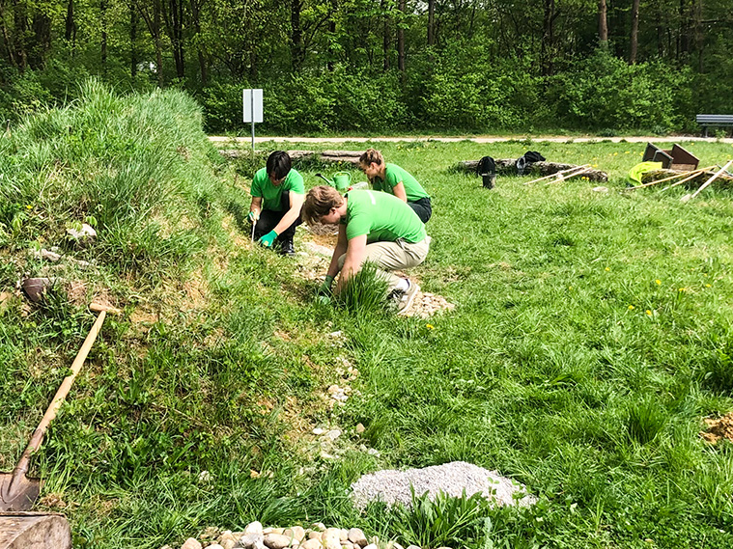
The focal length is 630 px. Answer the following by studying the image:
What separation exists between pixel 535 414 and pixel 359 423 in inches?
43.7

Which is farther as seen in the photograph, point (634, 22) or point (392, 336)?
point (634, 22)

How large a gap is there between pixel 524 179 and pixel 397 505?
1040 cm

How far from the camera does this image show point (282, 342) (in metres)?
4.59

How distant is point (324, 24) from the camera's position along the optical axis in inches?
1053

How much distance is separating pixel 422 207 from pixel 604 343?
3.45 metres

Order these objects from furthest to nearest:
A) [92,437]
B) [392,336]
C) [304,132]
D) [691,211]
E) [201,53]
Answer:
1. [201,53]
2. [304,132]
3. [691,211]
4. [392,336]
5. [92,437]

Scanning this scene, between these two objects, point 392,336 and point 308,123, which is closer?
point 392,336

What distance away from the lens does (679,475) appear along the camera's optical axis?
3.32m

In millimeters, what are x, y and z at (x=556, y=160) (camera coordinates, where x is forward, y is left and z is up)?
(15205, -4459, 2660)

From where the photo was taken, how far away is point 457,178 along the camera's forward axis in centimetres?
1280

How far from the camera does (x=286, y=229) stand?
7.21m

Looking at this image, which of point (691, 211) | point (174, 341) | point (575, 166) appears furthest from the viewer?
point (575, 166)

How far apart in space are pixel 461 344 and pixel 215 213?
10.1 feet

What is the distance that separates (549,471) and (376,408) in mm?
1168

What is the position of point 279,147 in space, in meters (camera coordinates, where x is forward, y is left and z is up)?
(18.63, 2.57, 3.72)

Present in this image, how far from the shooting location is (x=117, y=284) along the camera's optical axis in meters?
4.14

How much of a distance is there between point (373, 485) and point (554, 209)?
6.82 metres

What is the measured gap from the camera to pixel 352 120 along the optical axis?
24.5 metres

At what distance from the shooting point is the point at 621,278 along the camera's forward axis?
6.17 metres

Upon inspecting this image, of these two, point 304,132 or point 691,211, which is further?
point 304,132

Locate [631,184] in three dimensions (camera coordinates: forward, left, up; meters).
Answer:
(11.30, -4.60, 1.55)

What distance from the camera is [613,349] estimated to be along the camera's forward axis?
4.74 meters
